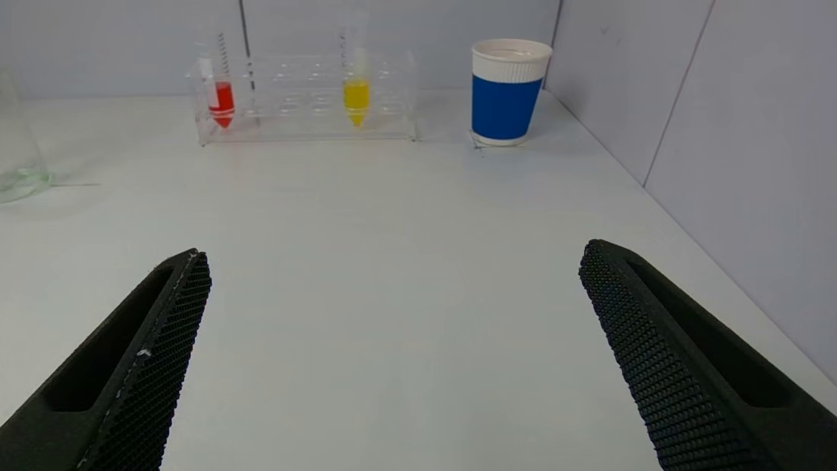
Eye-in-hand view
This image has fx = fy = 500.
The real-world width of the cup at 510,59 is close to 63 mm.
